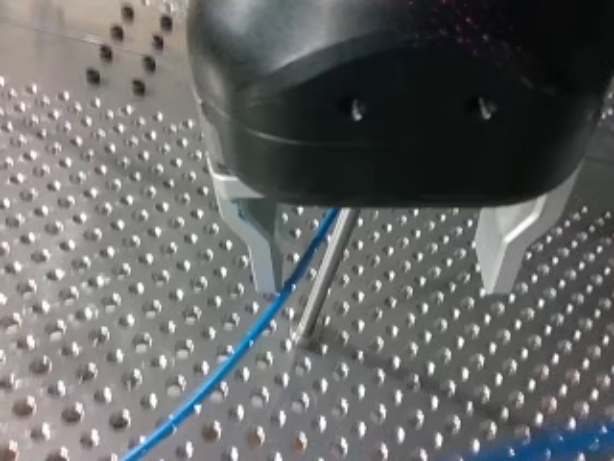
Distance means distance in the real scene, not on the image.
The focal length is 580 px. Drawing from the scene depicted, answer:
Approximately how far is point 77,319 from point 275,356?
3.86 inches

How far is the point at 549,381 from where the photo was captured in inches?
12.80

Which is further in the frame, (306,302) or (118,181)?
(118,181)

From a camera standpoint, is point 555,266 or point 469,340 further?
point 555,266

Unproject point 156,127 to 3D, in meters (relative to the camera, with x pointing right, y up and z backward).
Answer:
(-0.099, 0.068, -0.394)

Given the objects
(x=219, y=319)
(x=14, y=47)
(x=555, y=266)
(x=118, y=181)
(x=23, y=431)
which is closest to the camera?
(x=23, y=431)

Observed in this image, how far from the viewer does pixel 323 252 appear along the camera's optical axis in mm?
352

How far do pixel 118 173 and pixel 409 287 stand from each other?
18.9 centimetres

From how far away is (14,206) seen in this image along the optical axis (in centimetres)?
32.7

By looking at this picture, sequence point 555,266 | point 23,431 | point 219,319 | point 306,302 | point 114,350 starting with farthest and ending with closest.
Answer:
point 555,266 → point 306,302 → point 219,319 → point 114,350 → point 23,431

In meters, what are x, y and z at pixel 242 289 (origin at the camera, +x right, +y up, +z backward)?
(-0.035, -0.032, -0.323)

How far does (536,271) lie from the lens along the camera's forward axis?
38.2 cm

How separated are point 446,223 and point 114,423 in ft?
0.791

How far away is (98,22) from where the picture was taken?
18.07 inches

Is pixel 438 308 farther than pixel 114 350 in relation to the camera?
Yes

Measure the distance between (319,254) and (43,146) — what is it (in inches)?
6.98

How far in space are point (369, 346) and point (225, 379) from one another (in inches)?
3.15

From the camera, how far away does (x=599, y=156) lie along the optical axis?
0.496 meters

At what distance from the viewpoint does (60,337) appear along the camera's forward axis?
283mm

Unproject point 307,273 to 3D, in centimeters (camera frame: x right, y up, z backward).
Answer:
(0.1, -2.5, -34.1)

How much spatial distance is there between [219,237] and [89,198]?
7.7cm

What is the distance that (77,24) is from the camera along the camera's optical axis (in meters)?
0.450

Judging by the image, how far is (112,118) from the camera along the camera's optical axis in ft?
1.290
